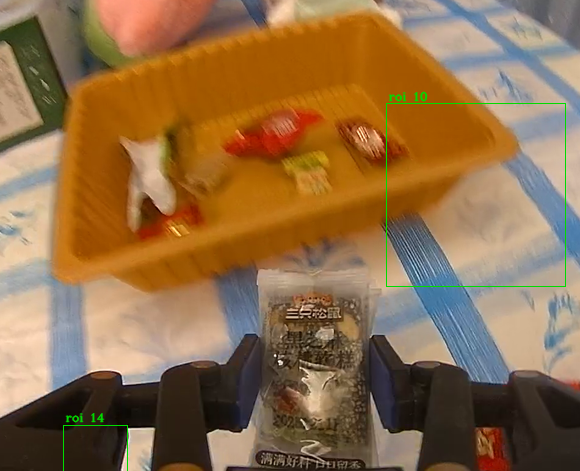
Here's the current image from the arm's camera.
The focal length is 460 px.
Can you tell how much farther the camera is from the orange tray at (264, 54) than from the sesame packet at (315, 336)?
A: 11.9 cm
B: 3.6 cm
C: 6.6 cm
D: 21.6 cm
D
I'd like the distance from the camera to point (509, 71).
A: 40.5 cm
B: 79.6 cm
A
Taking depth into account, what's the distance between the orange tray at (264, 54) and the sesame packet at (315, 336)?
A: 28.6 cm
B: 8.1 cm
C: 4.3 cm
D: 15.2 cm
A
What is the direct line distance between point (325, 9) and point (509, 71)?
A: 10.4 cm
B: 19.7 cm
B
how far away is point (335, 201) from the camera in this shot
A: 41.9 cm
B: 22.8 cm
B
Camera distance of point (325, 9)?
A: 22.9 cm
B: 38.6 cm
B
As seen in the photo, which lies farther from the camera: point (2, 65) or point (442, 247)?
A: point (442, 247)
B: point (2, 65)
B
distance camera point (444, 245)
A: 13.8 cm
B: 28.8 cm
B
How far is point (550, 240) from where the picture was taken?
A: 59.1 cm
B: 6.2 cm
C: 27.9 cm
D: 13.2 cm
C
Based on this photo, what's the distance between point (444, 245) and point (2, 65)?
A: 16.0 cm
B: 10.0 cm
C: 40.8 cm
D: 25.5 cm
C
